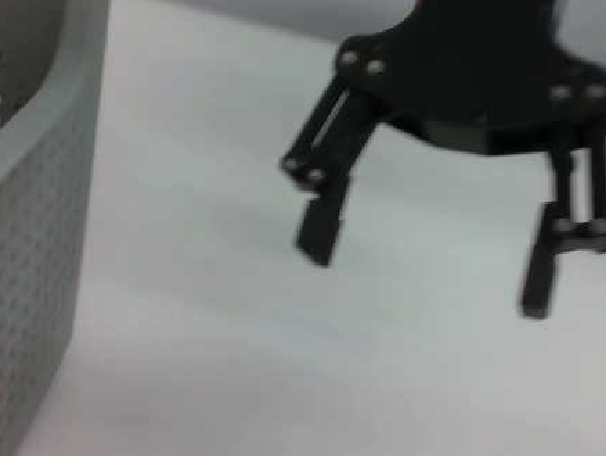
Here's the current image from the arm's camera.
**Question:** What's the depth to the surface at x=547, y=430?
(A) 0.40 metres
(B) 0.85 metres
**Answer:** A

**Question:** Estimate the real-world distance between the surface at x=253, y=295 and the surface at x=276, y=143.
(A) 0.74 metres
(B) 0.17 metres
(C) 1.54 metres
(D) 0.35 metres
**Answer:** B

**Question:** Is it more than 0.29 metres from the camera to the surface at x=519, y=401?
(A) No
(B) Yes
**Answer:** B

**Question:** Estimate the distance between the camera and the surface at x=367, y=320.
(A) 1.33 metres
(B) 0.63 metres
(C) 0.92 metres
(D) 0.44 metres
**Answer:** D

